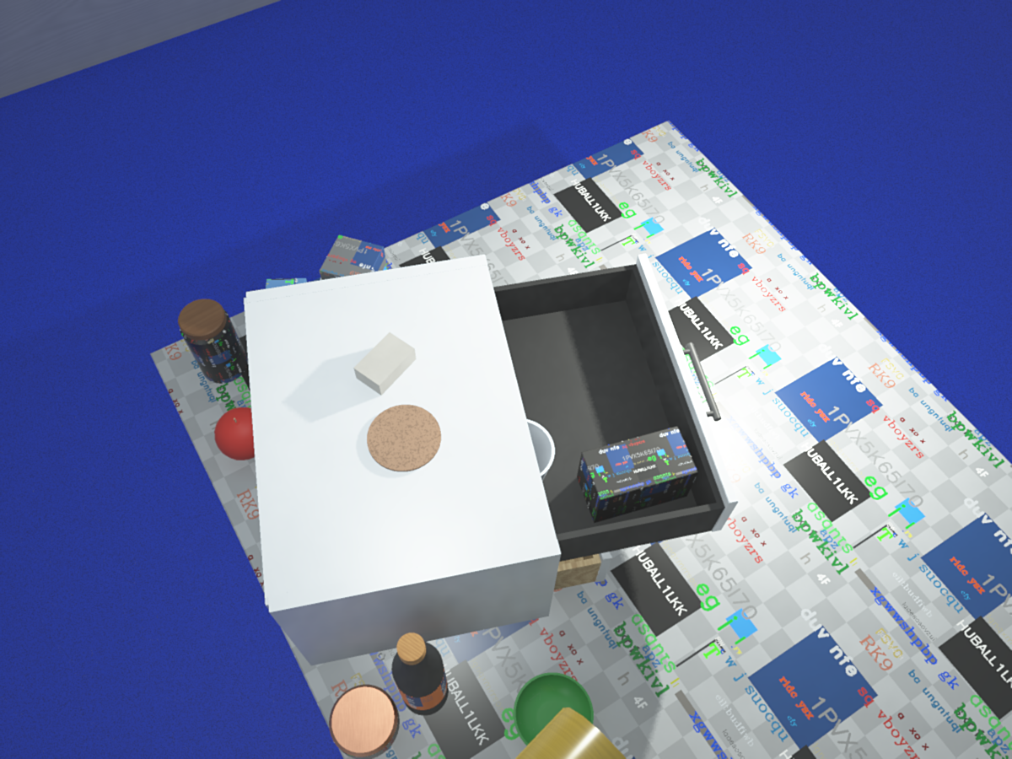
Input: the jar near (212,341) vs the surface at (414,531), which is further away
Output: the jar near (212,341)
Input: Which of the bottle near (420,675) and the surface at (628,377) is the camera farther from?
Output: the surface at (628,377)
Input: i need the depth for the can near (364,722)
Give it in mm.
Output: 1072 mm
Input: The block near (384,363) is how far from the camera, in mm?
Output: 1061 mm
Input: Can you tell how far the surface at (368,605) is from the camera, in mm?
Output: 976 mm
